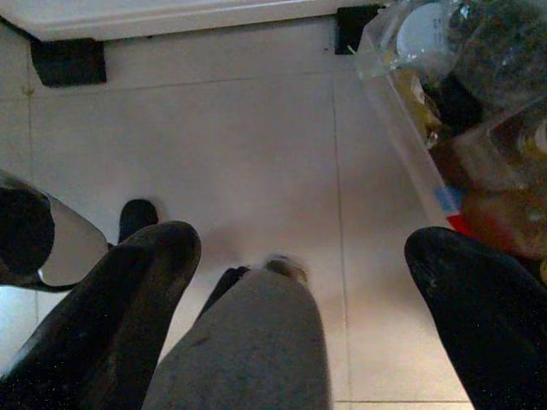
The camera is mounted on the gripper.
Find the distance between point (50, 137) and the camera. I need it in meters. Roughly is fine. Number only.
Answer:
0.62
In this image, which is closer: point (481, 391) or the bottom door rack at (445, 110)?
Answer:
point (481, 391)
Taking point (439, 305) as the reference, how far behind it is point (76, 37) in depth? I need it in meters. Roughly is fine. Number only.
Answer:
0.50
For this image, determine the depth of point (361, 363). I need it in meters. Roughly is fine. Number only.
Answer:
0.58
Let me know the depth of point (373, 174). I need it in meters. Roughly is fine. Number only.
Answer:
0.58
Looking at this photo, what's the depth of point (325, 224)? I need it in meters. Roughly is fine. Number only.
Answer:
0.59
